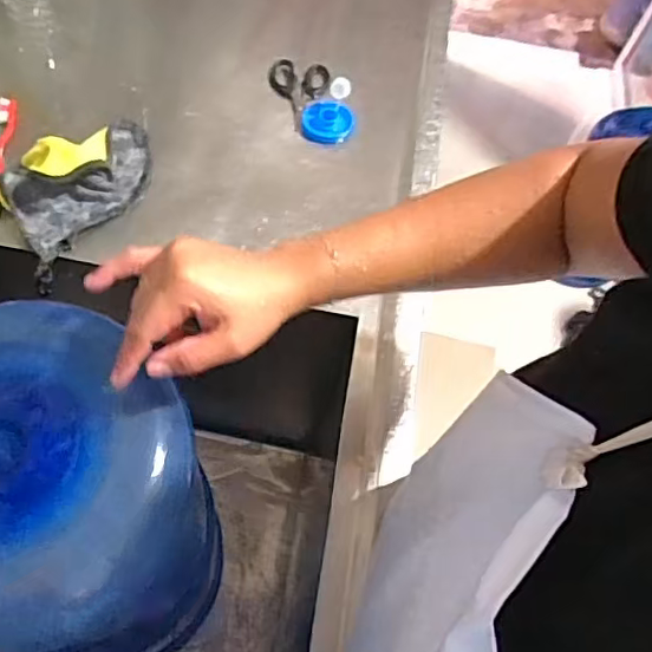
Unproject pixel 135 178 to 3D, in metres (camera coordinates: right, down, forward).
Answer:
(-0.208, -0.153, 0.699)

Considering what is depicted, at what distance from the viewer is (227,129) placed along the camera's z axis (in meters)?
0.773

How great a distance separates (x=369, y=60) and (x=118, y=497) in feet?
2.242

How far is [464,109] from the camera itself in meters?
2.170

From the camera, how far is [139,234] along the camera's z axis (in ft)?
2.187

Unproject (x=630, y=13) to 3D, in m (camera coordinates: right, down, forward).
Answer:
(0.953, -1.004, 2.528)

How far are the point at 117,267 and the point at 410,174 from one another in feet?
1.378

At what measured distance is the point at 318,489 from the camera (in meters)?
0.910

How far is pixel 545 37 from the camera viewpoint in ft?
8.159

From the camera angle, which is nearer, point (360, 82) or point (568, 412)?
point (568, 412)

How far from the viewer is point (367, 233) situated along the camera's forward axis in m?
0.465

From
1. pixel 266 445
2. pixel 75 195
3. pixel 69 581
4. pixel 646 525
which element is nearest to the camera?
pixel 69 581

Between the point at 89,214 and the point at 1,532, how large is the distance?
386 mm

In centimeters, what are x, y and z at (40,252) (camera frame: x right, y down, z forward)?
(-28.9, -7.3, 63.5)

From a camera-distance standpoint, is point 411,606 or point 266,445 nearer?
point 411,606

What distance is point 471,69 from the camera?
2.219m

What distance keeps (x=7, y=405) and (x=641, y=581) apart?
409 millimetres

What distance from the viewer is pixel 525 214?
0.465 meters

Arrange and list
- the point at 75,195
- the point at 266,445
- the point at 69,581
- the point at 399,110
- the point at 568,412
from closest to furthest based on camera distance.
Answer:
the point at 568,412 < the point at 69,581 < the point at 75,195 < the point at 399,110 < the point at 266,445

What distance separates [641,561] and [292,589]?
0.521 m

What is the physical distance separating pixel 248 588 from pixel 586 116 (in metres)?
2.015

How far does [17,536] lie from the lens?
1.217 ft

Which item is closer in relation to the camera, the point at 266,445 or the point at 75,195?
the point at 75,195
